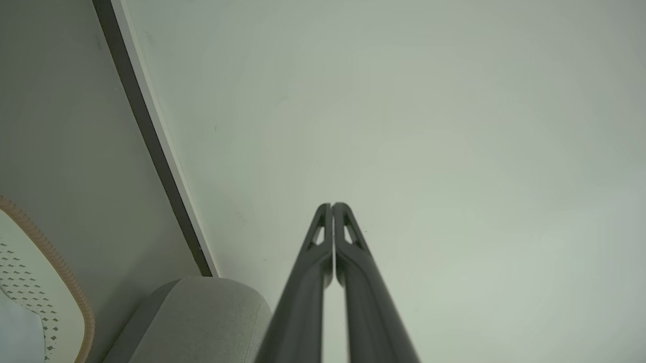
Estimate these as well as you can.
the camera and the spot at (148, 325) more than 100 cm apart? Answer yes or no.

no

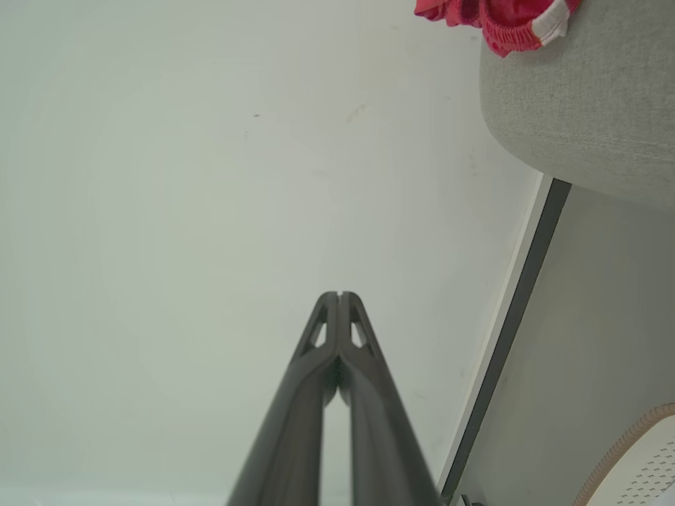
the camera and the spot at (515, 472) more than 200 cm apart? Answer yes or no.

no

